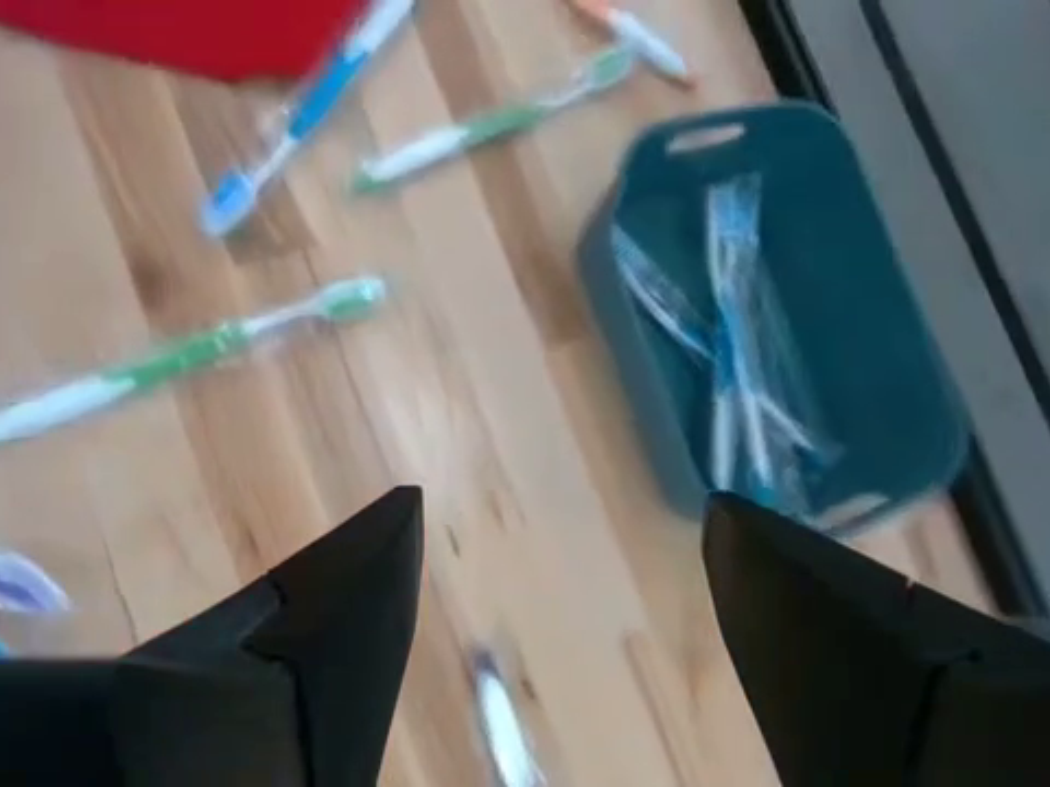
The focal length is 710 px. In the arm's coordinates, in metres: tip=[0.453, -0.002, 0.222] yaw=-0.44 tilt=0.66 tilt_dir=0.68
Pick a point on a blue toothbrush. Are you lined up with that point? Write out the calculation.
Blue toothbrush: pixel (228, 206)
Spot straight below the gripper: (360, 542)
Error right in the picture ≈ -0.069 m
Error up in the picture ≈ 0.151 m
Picture right, in the arm's axes = (cos(yaw), sin(yaw)) = (cos(-0.44), sin(-0.44)) = (0.905, -0.426)
Picture up, in the arm's axes = (-sin(yaw), cos(yaw)) = (0.426, 0.905)
Move = error right × picture right + error up × picture up = -0.069 × (0.905, -0.426) + 0.151 × (0.426, 0.905) = (0.002, 0.166) m
New position = tip + move = (0.453, -0.002) + (0.002, 0.166) = (0.455, 0.164) m
Distance to move = √(0.002² + 0.166²) = 0.166 m
Lined up (within 0.02 m)? 0.166 ≥ 0.02, so no
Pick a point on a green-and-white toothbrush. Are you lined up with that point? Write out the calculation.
Green-and-white toothbrush: pixel (351, 298)
Spot straight below the gripper: (360, 542)
Error right in the picture ≈ -0.011 m
Error up in the picture ≈ 0.114 m
Picture right, in the arm's axes = (cos(yaw), sin(yaw)) = (cos(-0.44), sin(-0.44)) = (0.905, -0.426)
Picture up, in the arm's axes = (-sin(yaw), cos(yaw)) = (0.426, 0.905)
Move = error right × picture right + error up × picture up = -0.011 × (0.905, -0.426) + 0.114 × (0.426, 0.905) = (0.039, 0.108) m
New position = tip + move = (0.453, -0.002) + (0.039, 0.108) = (0.492, 0.106) m
Distance to move = √(0.039² + 0.108²) = 0.115 m
Lined up (within 0.02 m)? 0.115 ≥ 0.02, so no
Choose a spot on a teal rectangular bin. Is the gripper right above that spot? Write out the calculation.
Teal rectangular bin: pixel (876, 372)
Spot straight below the gripper: (360, 542)
Error right in the picture ≈ 0.272 m
Error up in the picture ≈ 0.093 m
Picture right, in the arm's axes = (cos(yaw), sin(yaw)) = (cos(-0.44), sin(-0.44)) = (0.905, -0.426)
Picture up, in the arm's axes = (-sin(yaw), cos(yaw)) = (0.426, 0.905)
Move = error right × picture right + error up × picture up = 0.272 × (0.905, -0.426) + 0.093 × (0.426, 0.905) = (0.286, -0.032) m
New position = tip + move = (0.453, -0.002) + (0.286, -0.032) = (0.739, -0.034) m
Distance to move = √(0.286² + (-0.032)²) = 0.288 m
Lined up (within 0.02 m)? 0.288 ≥ 0.02, so no
